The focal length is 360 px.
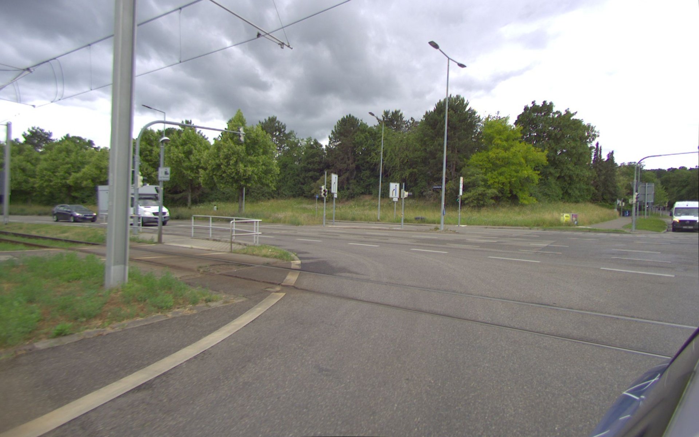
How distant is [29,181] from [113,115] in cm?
5591

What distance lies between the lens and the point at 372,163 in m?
53.0

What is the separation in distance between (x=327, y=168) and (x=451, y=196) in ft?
76.7

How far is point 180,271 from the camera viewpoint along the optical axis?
9143mm

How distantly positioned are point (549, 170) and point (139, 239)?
5499 centimetres

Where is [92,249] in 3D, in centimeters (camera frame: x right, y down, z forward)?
(-954, 127, 1366)

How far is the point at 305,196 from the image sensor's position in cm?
6099

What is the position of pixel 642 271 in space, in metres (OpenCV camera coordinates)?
(7.41, 1.38, 8.99)

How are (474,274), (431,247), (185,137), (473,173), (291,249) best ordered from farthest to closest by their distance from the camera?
(473,173) > (185,137) > (431,247) > (291,249) > (474,274)

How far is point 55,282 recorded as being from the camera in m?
7.25

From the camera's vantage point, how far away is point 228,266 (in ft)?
32.4

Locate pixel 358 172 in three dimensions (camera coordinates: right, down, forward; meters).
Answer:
(2.30, -6.67, 59.65)

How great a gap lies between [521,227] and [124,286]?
1186 inches

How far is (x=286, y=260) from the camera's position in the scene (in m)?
10.4

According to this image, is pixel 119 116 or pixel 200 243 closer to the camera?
pixel 119 116

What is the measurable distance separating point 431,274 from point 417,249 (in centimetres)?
562

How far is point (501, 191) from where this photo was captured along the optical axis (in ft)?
153

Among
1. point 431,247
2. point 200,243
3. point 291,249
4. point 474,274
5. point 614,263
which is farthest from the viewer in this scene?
point 200,243

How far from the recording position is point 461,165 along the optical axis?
159ft

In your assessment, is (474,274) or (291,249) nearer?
(474,274)

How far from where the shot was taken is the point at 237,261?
421 inches

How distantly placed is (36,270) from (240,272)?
438 cm
